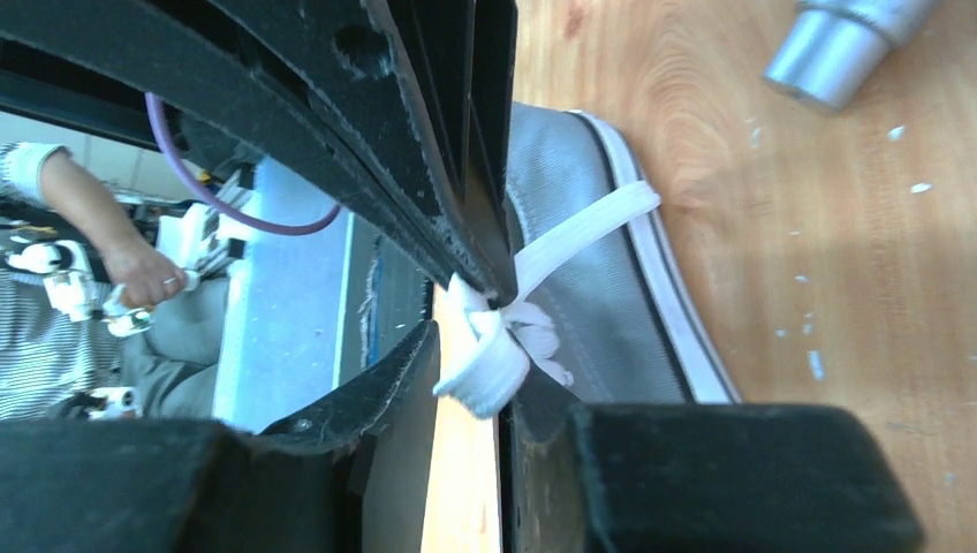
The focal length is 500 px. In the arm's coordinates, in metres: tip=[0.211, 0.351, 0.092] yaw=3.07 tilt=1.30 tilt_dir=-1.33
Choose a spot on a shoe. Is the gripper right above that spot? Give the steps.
Shoe: pixel (601, 322)
Spot straight below the gripper: (617, 355)
Offset right in the image ~ 0.018 m, ignoring height (the point only appears left of the landing spot because of the viewpoint)
Offset up in the image ~ 0.007 m
Image right, in the arm's axes = (cos(yaw), sin(yaw)) = (cos(3.07), sin(3.07)) = (-0.997, 0.072)
Image up, in the arm's axes = (-sin(yaw), cos(yaw)) = (-0.072, -0.997)
Move = offset right * image right + offset up * image up = 0.018 * (-0.997, 0.072) + 0.007 * (-0.072, -0.997) = (-0.018, -0.006) m
Target = tip + move = (0.211, 0.351) + (-0.018, -0.006) = (0.193, 0.345) m
Distance to move = sqrt((-0.018)**2 + (-0.006)**2) = 0.019 m
Lined up (within 0.02 m)? 0.019 < 0.02, so yes
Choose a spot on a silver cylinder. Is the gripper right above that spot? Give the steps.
Silver cylinder: pixel (846, 33)
Spot straight below the gripper: (617, 355)
Offset right in the image ~ 0.099 m
Offset up in the image ~ 0.075 m
Image right, in the arm's axes = (cos(yaw), sin(yaw)) = (cos(3.07), sin(3.07)) = (-0.997, 0.072)
Image up, in the arm's axes = (-sin(yaw), cos(yaw)) = (-0.072, -0.997)
Move = offset right * image right + offset up * image up = 0.099 * (-0.997, 0.072) + 0.075 * (-0.072, -0.997) = (-0.104, -0.068) m
Target = tip + move = (0.211, 0.351) + (-0.104, -0.068) = (0.107, 0.283) m
Distance to move = sqrt((-0.104)**2 + (-0.068)**2) = 0.124 m
Lined up (within 0.02 m)? 0.124 >= 0.02, so no
